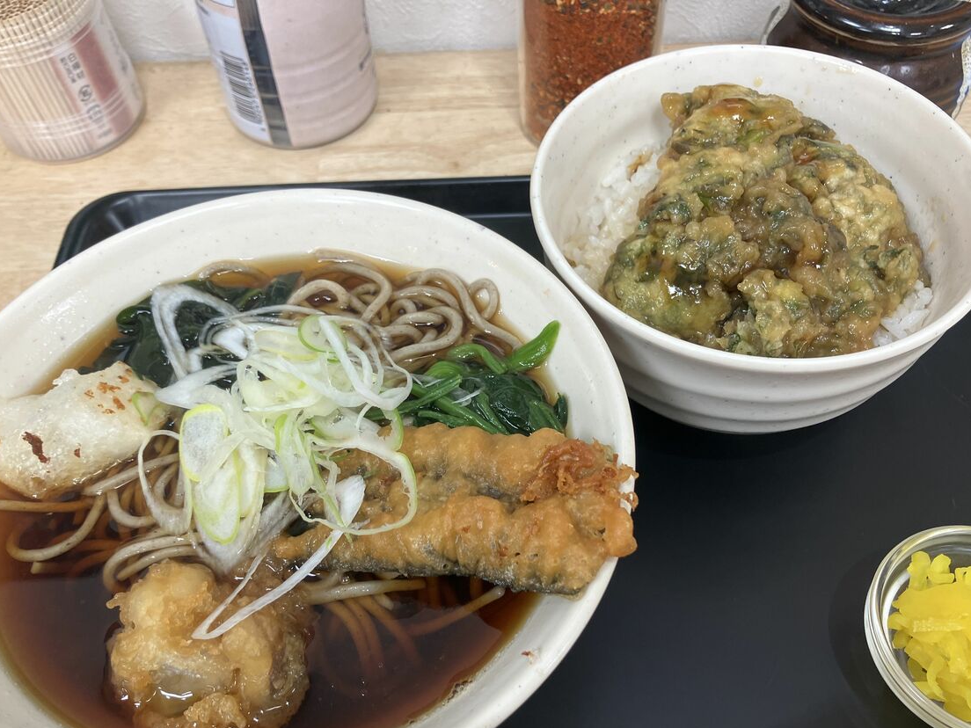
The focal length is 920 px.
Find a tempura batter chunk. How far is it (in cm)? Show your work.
Location: (207, 671)
Endpoints: (110, 606), (296, 709)
Apparent size = √((296 − 110)² + (709 − 606)²) = 213 px
Physical size ≈ 6.0 cm
Depth = focal length × physical size ÷ apparent size = 920 × 6.0 ÷ 213 = 25.9 cm
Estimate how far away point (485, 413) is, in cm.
29.9
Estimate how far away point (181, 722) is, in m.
0.252
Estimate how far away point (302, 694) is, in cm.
26.8
